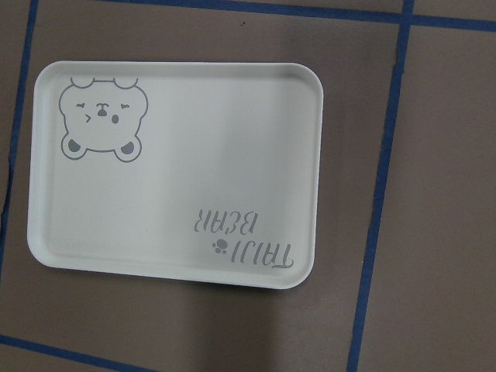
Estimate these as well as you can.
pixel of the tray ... (178, 170)
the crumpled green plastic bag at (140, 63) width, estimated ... Can't see any crumpled green plastic bag
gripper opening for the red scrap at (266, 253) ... Not in this picture
